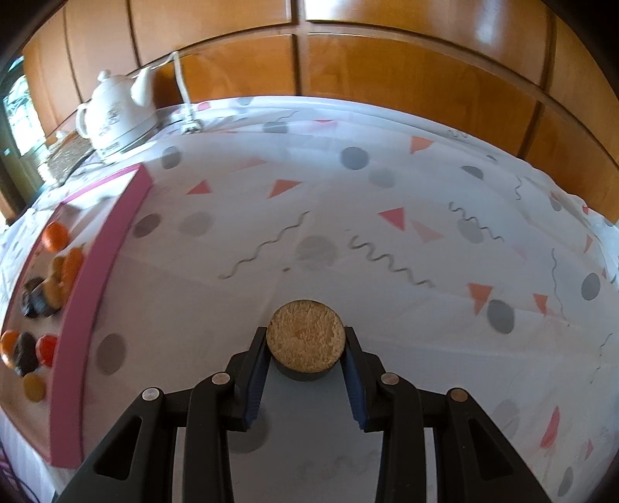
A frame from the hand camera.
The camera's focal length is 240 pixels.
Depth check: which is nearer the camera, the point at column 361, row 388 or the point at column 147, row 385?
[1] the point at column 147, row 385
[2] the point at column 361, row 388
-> [2] the point at column 361, row 388
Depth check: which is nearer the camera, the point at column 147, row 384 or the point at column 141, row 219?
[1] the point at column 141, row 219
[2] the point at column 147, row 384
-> [2] the point at column 147, row 384
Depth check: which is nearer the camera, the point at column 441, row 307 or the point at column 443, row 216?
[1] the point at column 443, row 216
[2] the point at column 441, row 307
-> [2] the point at column 441, row 307
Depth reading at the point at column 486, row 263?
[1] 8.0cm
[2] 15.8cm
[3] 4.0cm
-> [2] 15.8cm
